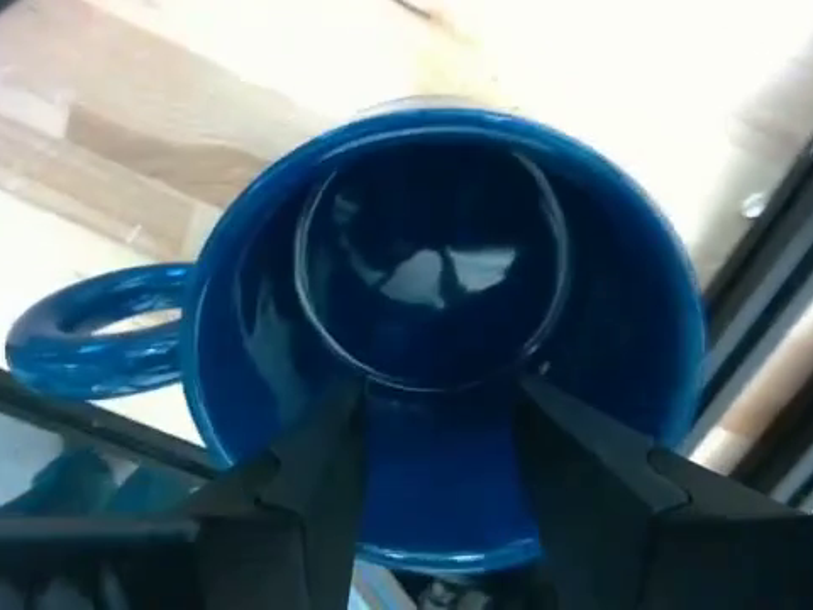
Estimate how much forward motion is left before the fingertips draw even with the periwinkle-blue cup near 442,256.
2.3 inches

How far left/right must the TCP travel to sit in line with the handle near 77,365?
Left 3.2 inches

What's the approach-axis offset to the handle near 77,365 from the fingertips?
0.5 inches

